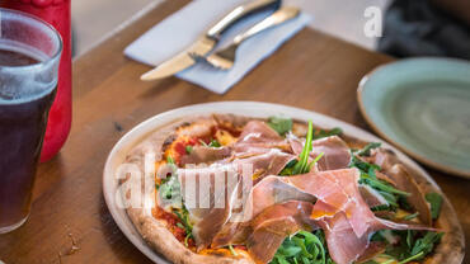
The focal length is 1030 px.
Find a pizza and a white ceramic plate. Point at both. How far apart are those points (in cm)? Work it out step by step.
Pizza: at (292, 213), depth ≈ 80.8 cm
White ceramic plate: at (210, 109), depth ≈ 98.0 cm
Gap across the image ≈ 11.5 cm
Depth gap = 98.0 - 80.8 = 17.2 cm
Distance = √(gap across the image² + depth gap²) = √(11.5² + 17.2²) = 20.7 cm
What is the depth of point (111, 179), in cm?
86.3
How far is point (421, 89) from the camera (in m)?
1.096
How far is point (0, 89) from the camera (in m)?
0.722
